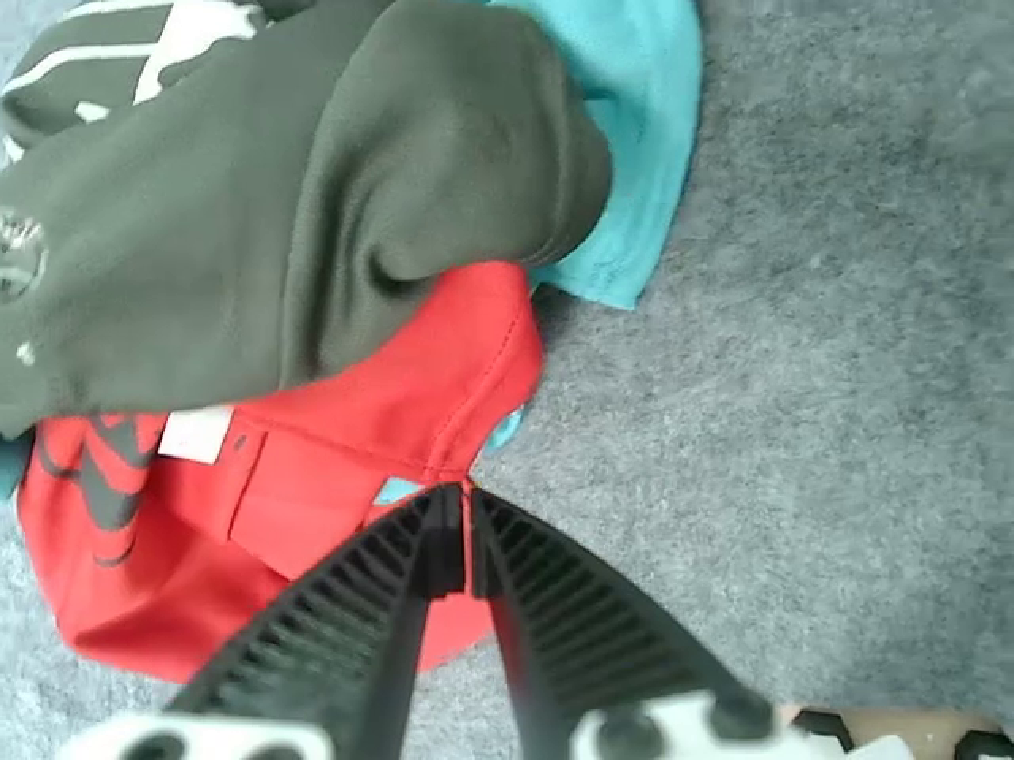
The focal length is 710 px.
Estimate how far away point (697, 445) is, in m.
0.249
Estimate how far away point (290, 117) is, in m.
0.165
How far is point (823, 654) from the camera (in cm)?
25.1
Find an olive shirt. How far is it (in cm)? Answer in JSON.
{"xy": [319, 208], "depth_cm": 16.8}
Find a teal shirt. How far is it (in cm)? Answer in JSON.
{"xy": [634, 95], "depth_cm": 21.7}
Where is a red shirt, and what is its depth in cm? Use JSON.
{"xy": [366, 429], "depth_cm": 20.4}
